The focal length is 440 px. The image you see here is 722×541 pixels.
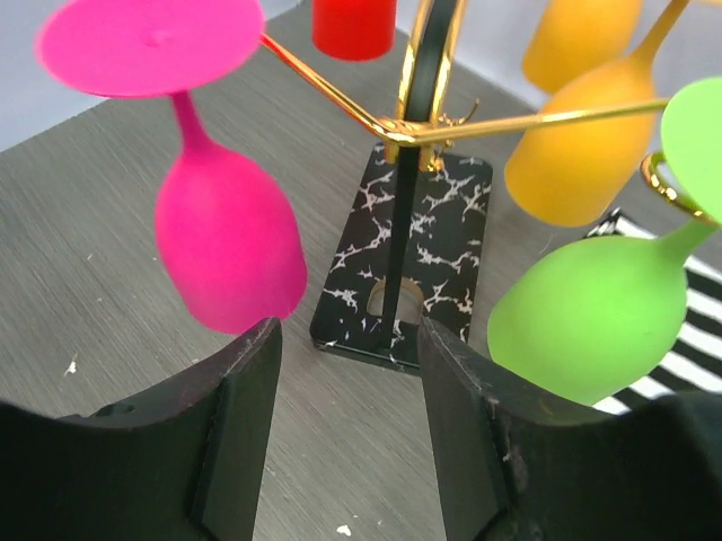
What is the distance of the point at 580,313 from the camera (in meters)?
0.21

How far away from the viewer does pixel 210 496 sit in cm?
7.8

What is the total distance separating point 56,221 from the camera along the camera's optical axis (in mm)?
485

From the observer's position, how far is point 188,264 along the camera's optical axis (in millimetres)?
221

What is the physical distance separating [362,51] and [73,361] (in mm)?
392

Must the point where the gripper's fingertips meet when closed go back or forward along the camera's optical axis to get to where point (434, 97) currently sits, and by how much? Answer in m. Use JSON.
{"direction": "forward", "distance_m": 0.035}

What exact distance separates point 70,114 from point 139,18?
1.777 ft

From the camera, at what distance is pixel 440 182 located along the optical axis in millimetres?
488

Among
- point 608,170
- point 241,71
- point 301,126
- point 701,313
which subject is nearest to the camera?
point 608,170

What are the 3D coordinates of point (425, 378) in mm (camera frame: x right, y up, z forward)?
(22, -31, 136)

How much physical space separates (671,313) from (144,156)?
548 millimetres

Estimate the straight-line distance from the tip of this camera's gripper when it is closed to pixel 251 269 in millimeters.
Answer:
96

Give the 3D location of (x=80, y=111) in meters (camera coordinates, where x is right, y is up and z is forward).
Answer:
(-0.367, 0.221, 0.587)

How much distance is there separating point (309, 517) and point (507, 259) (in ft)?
1.00

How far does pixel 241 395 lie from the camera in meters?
0.10

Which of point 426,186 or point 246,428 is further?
point 426,186

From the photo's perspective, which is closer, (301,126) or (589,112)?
(589,112)

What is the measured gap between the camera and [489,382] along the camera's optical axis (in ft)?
0.29

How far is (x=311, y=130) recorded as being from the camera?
55.9cm

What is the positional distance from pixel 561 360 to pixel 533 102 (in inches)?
18.82

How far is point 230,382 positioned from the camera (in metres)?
0.09

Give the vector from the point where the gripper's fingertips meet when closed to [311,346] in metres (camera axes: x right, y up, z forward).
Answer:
(-0.038, -0.048, 0.261)

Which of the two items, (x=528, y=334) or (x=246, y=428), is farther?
(x=528, y=334)

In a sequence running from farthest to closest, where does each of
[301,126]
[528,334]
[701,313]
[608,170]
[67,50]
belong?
[301,126] > [701,313] > [608,170] > [528,334] > [67,50]

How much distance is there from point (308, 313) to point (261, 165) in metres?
0.21

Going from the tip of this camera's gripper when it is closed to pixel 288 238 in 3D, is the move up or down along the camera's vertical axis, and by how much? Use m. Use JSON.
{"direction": "up", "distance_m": 0.038}

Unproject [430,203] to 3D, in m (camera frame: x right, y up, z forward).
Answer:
(0.080, 0.077, 0.473)
